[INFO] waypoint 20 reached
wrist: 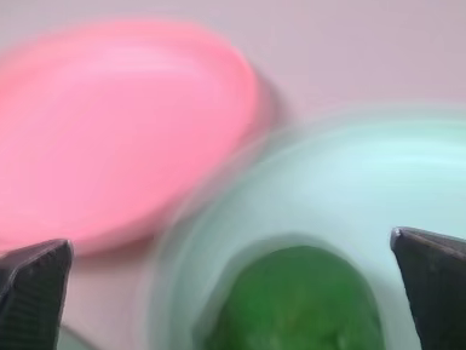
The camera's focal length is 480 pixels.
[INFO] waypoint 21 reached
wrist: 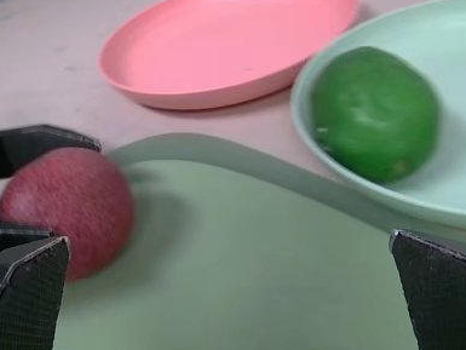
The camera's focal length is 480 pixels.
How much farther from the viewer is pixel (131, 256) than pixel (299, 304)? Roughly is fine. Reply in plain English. With pixel (299, 304) set to zero depth, pixel (131, 256) sits at 4 cm.
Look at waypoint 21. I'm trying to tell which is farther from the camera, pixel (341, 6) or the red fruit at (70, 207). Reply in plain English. Of pixel (341, 6) and the red fruit at (70, 207), the camera is farther from pixel (341, 6).
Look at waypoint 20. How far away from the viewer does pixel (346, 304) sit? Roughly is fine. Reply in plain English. Measured from the camera, pixel (346, 304) is 13 cm away.
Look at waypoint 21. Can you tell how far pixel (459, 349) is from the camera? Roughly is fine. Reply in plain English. Measured from the camera, pixel (459, 349) is 8 cm away.
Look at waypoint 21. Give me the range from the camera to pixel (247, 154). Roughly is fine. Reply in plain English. Pixel (247, 154) has a depth from the camera of 28 cm.
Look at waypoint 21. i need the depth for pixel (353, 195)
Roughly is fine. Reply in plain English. In camera coordinates, pixel (353, 195) has a depth of 23 cm.
